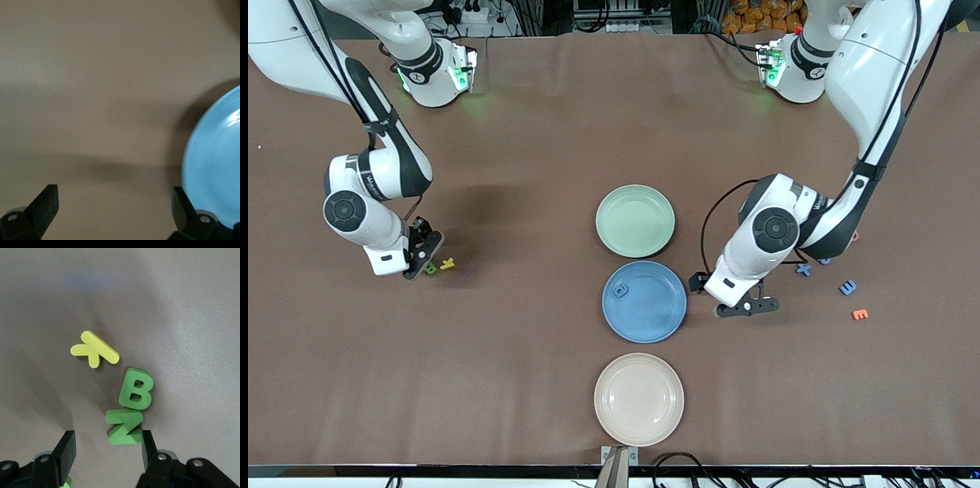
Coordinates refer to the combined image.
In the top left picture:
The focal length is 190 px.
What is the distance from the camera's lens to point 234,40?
208 mm

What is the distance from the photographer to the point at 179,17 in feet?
0.674

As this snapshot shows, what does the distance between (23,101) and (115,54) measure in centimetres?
11.3

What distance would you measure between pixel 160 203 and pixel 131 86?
144 mm

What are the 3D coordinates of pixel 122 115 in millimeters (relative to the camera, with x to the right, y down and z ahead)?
(3, -5, 218)

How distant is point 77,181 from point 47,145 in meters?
0.055

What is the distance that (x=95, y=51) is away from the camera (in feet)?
0.688

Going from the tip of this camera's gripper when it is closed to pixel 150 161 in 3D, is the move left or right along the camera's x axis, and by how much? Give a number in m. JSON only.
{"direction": "right", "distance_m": 0.040}

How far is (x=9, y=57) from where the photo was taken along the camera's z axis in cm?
21.0

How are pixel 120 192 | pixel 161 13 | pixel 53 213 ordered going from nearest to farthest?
pixel 53 213, pixel 161 13, pixel 120 192

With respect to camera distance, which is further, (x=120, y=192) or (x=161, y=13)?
(x=120, y=192)

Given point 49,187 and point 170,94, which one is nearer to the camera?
point 49,187

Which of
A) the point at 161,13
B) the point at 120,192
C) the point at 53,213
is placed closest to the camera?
the point at 53,213

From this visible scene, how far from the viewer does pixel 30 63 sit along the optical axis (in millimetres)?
211

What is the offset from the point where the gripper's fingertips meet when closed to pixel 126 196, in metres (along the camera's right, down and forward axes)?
(0.012, 0.027, 0.066)

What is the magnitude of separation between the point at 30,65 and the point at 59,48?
1.45 inches

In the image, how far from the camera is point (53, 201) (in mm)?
145

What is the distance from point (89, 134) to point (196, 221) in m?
0.146

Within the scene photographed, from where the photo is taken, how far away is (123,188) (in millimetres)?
229

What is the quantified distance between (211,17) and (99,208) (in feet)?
0.827

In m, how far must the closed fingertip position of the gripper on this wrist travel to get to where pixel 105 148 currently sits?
0.068

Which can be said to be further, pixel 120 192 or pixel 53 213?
pixel 120 192

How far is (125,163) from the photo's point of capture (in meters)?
0.225

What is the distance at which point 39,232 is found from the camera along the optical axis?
120 mm

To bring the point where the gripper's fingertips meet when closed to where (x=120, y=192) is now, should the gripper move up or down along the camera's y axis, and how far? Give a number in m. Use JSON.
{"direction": "down", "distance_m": 0.022}

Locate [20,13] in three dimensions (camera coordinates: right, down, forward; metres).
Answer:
(-0.103, -0.110, 0.205)

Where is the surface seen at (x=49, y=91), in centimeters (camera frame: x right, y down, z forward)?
(-7.7, -3.1, 21.5)
